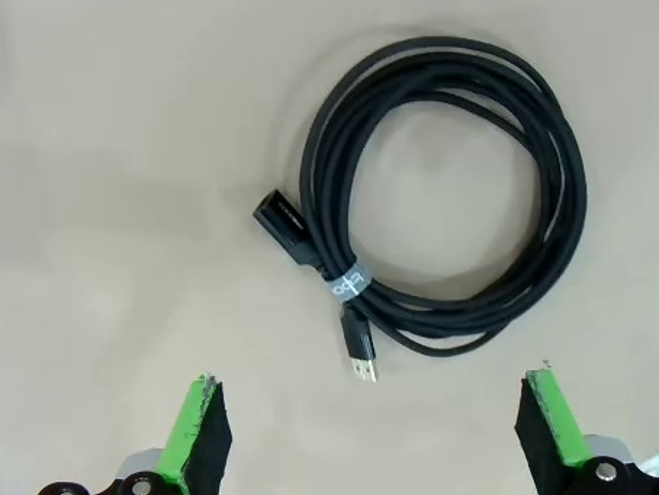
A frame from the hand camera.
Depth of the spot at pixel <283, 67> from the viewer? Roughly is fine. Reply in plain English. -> I'd say 8 inches.
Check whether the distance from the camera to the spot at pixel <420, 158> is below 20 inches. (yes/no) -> yes
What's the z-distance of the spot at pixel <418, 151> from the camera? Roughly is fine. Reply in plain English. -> Its depth is about 9 inches.
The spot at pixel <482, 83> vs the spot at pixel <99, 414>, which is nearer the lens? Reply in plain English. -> I'd say the spot at pixel <482, 83>.
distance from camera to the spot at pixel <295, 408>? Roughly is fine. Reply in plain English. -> About 10 inches from the camera.
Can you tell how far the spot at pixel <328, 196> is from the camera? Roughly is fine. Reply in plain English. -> The spot at pixel <328, 196> sits about 8 inches away.
